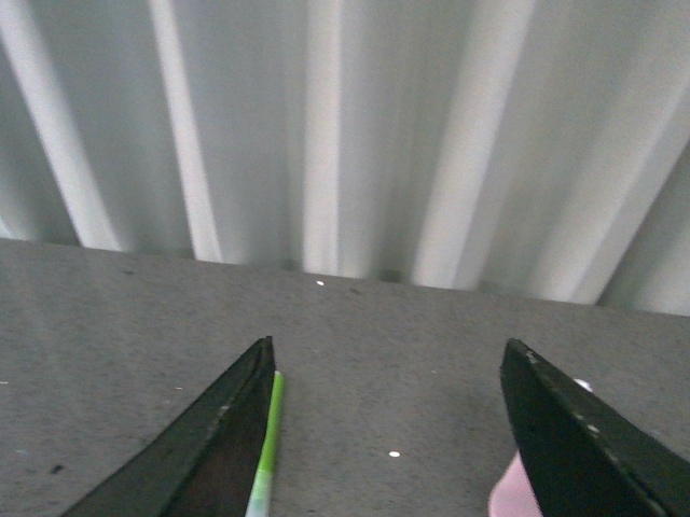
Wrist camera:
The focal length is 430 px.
I'd like the distance from the camera to the lime-green marker at x=260, y=500.
1) 20.3 inches
2) 32.9 inches
3) 12.5 inches

3

What's the lateral misalignment of the lime-green marker at x=260, y=500 relative to the jaws?
1) 2.8 inches left
2) 2.8 inches right

1

in gripper-cam coordinates, is the lime-green marker at x=260, y=500 an up move or a down move?
1) down
2) up

1

